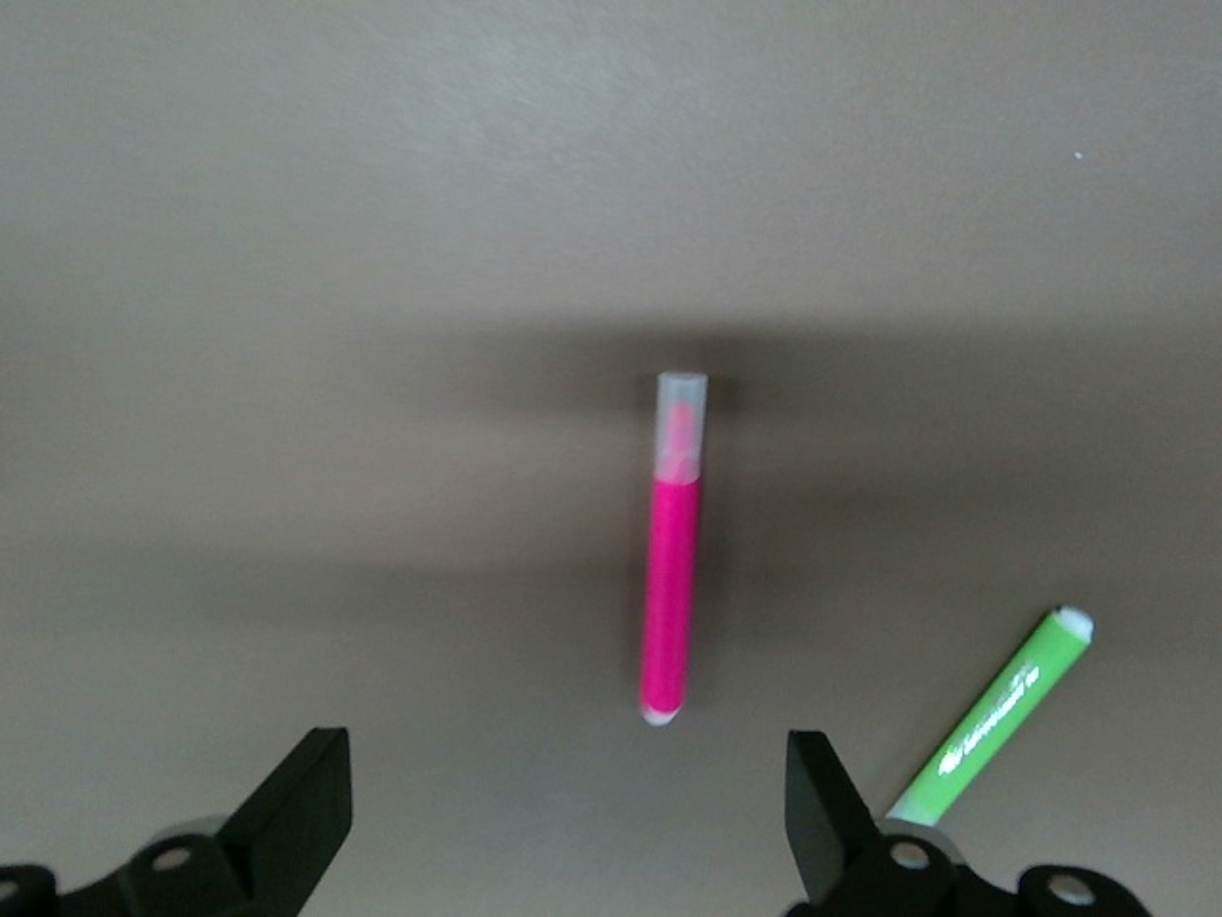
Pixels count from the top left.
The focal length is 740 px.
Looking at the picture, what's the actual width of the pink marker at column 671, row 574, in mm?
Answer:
17 millimeters
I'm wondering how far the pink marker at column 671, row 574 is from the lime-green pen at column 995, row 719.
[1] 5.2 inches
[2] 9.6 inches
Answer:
1
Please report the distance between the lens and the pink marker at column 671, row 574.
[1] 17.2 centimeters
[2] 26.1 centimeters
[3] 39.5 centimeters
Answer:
2
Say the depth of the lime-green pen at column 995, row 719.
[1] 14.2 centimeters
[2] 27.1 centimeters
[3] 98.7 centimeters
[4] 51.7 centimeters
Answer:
2
